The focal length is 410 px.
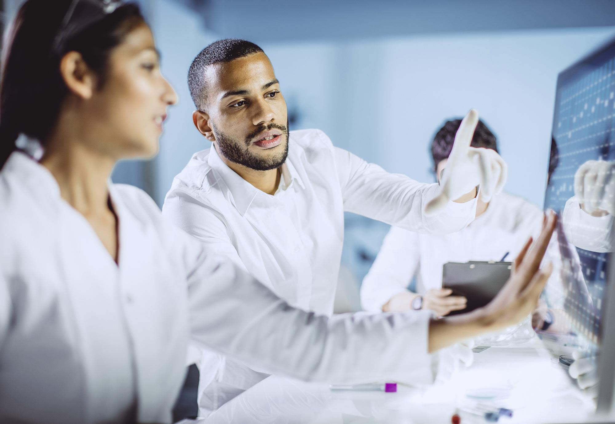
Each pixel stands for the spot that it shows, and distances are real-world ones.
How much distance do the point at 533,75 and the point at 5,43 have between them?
142 cm

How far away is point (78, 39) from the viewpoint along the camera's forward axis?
0.69m

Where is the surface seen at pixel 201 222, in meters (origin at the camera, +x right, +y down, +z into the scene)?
(-0.28, 0.03, 1.08)

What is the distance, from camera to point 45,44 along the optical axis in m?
0.69

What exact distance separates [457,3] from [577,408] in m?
1.14

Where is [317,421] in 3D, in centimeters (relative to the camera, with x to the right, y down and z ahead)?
(2, 49, 97)

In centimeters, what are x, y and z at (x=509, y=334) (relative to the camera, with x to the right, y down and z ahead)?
(65, 39, 133)

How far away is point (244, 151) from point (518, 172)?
0.91m

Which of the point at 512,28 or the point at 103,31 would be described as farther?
the point at 512,28

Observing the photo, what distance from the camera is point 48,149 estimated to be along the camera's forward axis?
714 millimetres

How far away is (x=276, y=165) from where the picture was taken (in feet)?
3.77

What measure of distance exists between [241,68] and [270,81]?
80 mm

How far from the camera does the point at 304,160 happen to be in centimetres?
133

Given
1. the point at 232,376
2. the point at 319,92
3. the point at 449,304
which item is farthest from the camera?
the point at 319,92

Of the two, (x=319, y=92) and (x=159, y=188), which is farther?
(x=319, y=92)

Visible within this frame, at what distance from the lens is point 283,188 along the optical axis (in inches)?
49.5

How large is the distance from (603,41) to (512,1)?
35 cm

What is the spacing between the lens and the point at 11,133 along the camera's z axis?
71 centimetres

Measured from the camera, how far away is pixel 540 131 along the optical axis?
1.33 m

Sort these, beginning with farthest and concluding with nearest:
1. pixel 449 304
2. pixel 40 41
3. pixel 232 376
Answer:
1. pixel 232 376
2. pixel 449 304
3. pixel 40 41

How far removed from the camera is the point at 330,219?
129 centimetres

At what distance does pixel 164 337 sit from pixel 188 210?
1.28ft

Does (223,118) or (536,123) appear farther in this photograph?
(536,123)
